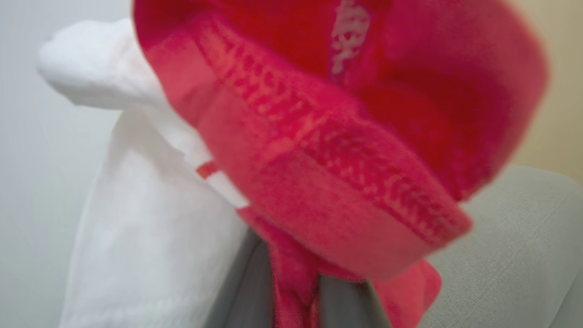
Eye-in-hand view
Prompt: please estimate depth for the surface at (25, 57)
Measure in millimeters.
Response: Around 473 mm

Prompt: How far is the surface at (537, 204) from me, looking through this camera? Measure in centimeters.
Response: Around 59.9 cm

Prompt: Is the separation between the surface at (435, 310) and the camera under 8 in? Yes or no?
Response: No

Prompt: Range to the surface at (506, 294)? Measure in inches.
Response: Around 17.1 in

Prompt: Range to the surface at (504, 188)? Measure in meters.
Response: Around 0.588 m

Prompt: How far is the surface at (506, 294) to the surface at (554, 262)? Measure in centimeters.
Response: Around 21.4 cm

